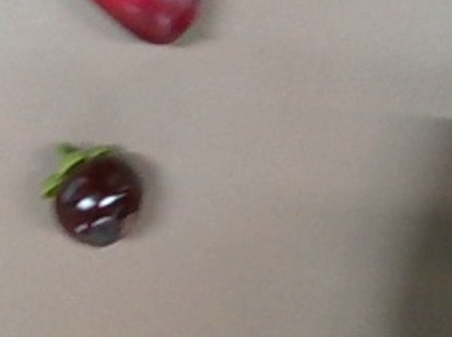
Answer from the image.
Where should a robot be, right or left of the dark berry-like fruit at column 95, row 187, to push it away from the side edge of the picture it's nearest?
left

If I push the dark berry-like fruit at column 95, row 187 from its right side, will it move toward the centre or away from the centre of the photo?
away from the centre

